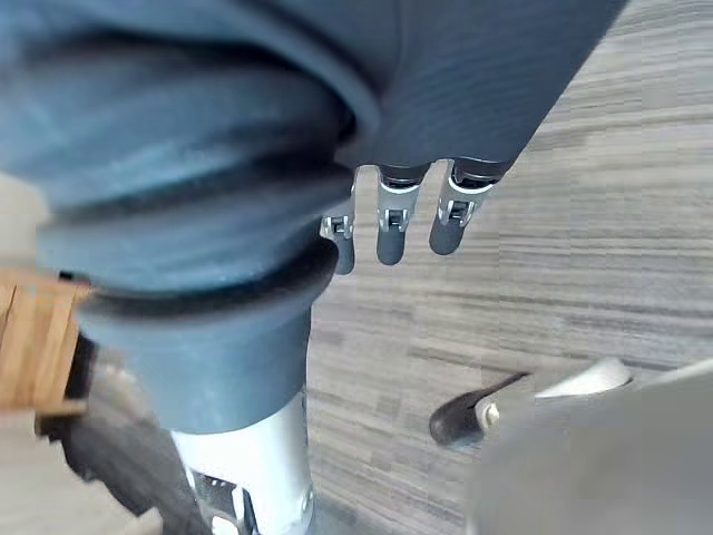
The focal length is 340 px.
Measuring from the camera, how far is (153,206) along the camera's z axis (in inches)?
1.86

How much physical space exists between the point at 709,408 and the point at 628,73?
2.030 ft

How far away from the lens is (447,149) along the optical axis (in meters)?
0.088

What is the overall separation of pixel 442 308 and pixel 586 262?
8.47 inches

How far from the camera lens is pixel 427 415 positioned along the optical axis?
1.816ft

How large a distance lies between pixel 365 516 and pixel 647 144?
724mm

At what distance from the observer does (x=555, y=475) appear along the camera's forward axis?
0.116 meters

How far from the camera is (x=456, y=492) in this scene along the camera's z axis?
512 millimetres

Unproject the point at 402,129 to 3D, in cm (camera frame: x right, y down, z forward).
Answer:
(1.2, -3.5, 7.7)

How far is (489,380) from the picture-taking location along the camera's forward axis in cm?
51.6

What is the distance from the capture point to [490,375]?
1.697 feet

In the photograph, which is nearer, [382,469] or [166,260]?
[166,260]

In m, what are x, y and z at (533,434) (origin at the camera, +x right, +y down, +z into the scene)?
(0.076, 0.063, 0.138)

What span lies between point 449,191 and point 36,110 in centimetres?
12.6

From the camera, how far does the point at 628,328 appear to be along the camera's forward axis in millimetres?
447

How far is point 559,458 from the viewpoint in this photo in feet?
0.395

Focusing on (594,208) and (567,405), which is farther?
(594,208)

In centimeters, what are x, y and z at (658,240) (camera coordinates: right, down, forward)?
(41.7, -5.6, 44.7)

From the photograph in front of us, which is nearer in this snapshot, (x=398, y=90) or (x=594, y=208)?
(x=398, y=90)

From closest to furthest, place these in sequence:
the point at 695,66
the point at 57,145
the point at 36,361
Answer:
the point at 57,145 < the point at 695,66 < the point at 36,361

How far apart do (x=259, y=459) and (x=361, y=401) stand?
57.2cm

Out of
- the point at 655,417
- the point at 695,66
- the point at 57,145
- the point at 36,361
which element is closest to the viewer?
the point at 57,145

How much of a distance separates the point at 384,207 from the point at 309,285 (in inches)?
4.01
